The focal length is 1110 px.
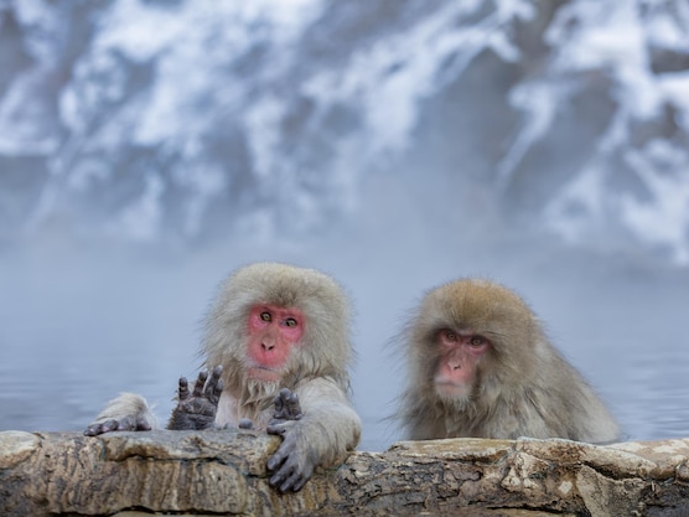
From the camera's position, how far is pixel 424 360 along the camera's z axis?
4024 millimetres

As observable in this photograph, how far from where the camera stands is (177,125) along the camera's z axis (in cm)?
1409

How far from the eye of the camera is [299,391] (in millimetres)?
3418

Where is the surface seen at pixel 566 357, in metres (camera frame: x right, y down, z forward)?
(0.90, 0.40, 4.44)

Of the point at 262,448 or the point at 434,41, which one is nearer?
the point at 262,448

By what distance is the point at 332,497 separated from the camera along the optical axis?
2.98 metres

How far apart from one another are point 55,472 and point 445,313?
157 centimetres

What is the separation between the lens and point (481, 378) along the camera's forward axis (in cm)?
389

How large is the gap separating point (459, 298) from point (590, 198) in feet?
31.6

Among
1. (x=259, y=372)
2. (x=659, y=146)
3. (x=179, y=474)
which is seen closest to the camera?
(x=179, y=474)

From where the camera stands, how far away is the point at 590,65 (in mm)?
14013

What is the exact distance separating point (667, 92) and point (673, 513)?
36.8 ft

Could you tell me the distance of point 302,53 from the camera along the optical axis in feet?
48.0

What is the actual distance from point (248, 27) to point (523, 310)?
38.2 ft

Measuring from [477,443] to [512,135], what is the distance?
11.0 meters

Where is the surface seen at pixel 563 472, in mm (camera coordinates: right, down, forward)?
(615, 603, 3103)

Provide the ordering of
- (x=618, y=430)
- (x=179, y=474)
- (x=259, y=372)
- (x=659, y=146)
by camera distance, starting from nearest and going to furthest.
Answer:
1. (x=179, y=474)
2. (x=259, y=372)
3. (x=618, y=430)
4. (x=659, y=146)

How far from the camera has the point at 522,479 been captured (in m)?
3.07

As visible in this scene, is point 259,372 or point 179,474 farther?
point 259,372

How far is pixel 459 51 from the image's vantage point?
47.1 ft

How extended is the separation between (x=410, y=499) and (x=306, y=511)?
0.30 meters

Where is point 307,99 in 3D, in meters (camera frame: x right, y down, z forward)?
(-0.47, -2.06, 14.35)
